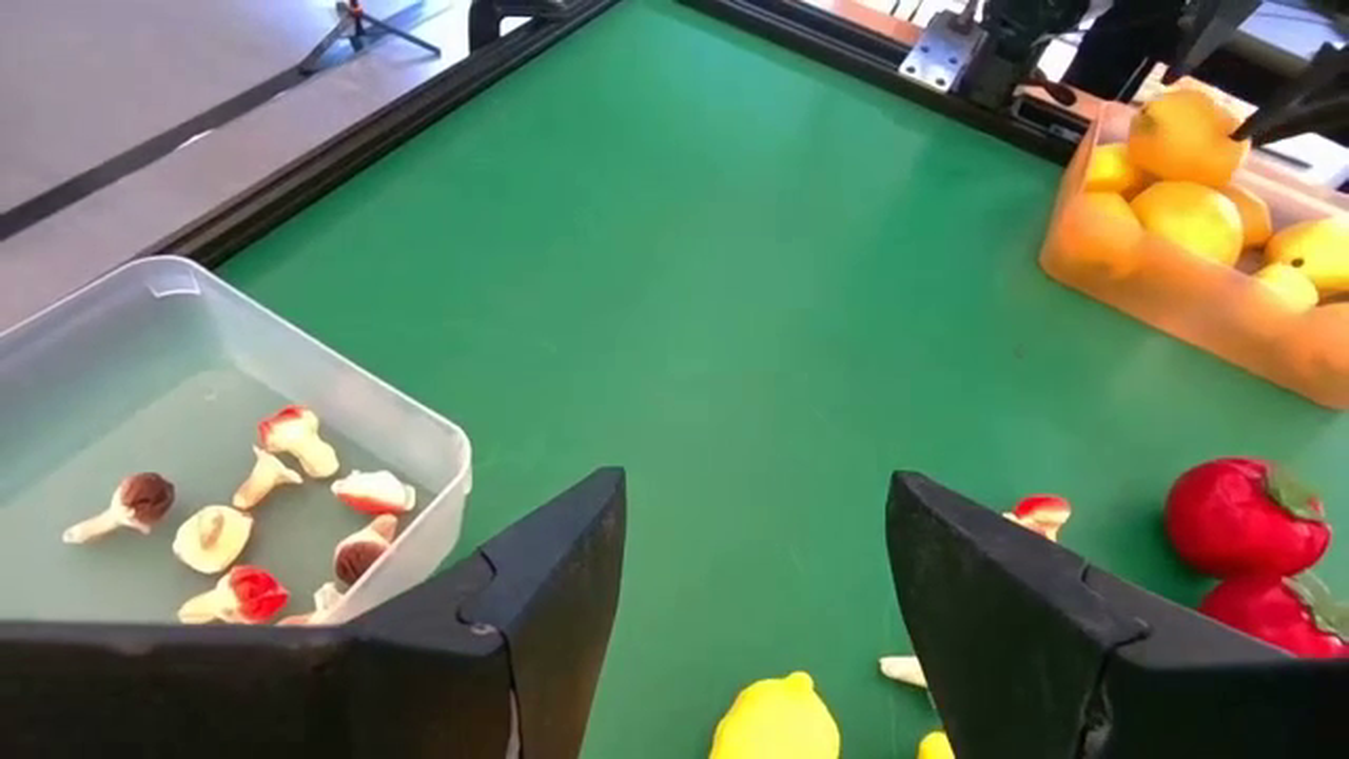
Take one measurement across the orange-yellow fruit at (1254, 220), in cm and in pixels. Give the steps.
True size ≈ 5.1 cm
Endpoints: (1240, 186), (1263, 242)
Apparent size = sqrt((1263 - 1240)^2 + (242 - 186)^2) = 61 px
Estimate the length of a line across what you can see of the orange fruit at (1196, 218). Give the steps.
True size ≈ 8.1 cm
Endpoints: (1142, 192), (1242, 240)
Apparent size = sqrt((1242 - 1142)^2 + (240 - 192)^2) = 111 px
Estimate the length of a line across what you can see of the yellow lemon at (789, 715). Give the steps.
True size ≈ 4.0 cm
Endpoints: (726, 715), (829, 715)
Apparent size = 829 - 726 = 103 px
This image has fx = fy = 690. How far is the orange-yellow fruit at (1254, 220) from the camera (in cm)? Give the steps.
Depth = focal length * true size / apparent size = 690 * 5.1 / 61 = 57.7 cm
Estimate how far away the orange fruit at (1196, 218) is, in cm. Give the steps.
Depth = focal length * true size / apparent size = 690 * 8.1 / 111 = 50.4 cm
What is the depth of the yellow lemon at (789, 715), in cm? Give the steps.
Depth = focal length * true size / apparent size = 690 * 4.0 / 103 = 26.8 cm
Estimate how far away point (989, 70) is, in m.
0.625
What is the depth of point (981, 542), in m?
0.076
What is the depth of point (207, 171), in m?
1.589
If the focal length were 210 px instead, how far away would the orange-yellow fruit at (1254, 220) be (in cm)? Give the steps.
Depth = focal length * true size / apparent size = 210 * 5.1 / 61 = 17.6 cm
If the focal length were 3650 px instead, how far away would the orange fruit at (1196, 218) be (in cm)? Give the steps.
Depth = focal length * true size / apparent size = 3650 * 8.1 / 111 = 266.4 cm
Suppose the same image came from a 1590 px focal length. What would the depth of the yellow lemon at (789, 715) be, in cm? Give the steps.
Depth = focal length * true size / apparent size = 1590 * 4.0 / 103 = 61.7 cm
